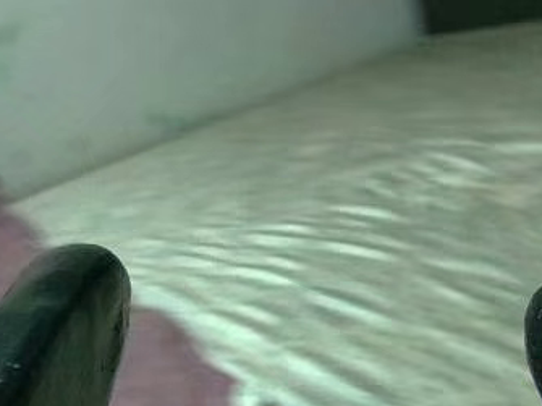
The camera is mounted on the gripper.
Q: From the camera, how far is point (25, 246)? (in centimetres) Don't use digits.
A: Eighty-three centimetres
Q: In this picture, how far from the camera is point (400, 123)? (in centimetres) Don't use digits.
A: Ninety-three centimetres
Q: Estimate the camera's range to point (494, 112). (in centimetres) Don't use digits.
A: Eighty-four centimetres
Q: Which would the camera see as farther away: point (314, 222) or point (330, 374)?
A: Point (314, 222)
